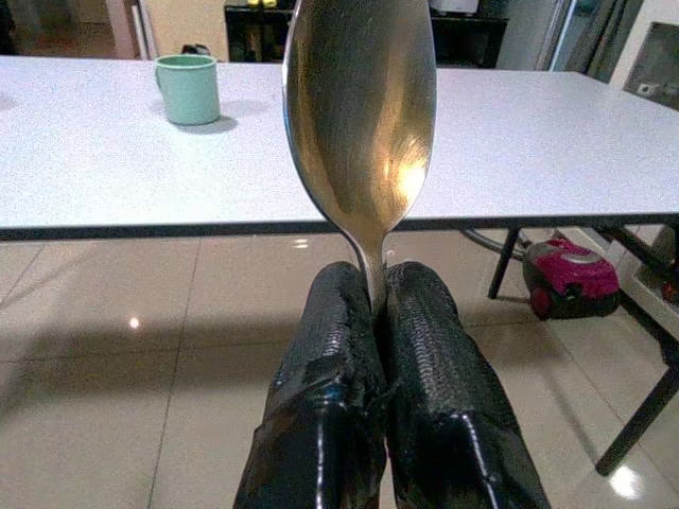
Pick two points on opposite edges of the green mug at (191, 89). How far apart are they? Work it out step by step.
Real span: about 7.3 cm
Opposite edges: (161, 92), (217, 87)
Span in the image = sqrt((217 - 161)^2 + (92 - 87)^2) = 56 px
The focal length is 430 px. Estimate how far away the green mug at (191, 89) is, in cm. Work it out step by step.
Distance = focal length * real span / span in the image = 430 * 7.3 / 56 = 56.1 cm
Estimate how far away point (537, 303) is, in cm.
125.0
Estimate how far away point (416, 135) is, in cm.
11.8
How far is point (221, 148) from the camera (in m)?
0.508
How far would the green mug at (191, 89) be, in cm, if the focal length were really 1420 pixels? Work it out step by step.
Distance = focal length * real span / span in the image = 1420 * 7.3 / 56 = 185.1 cm
